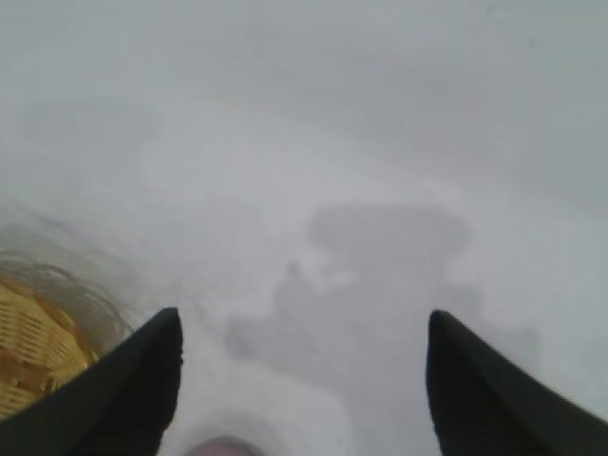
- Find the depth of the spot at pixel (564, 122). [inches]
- approximately 10.5 inches
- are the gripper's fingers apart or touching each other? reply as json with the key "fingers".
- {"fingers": "apart"}
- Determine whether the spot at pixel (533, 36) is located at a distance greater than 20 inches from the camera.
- no
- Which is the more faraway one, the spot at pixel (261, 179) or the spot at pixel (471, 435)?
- the spot at pixel (261, 179)
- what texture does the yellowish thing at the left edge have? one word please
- woven
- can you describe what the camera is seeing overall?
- it's a blurry view of a pale grey-white surface with soft darker patches on it. part of a yellowish woven object shows at the left edge, and a small pinkish-brown rounded thing peeks in at the bottom. two dark gripper fingers reach in from the lower corners.
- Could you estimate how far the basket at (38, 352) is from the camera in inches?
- approximately 11.1 inches
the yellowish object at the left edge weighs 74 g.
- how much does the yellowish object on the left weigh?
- it weighs 74 g
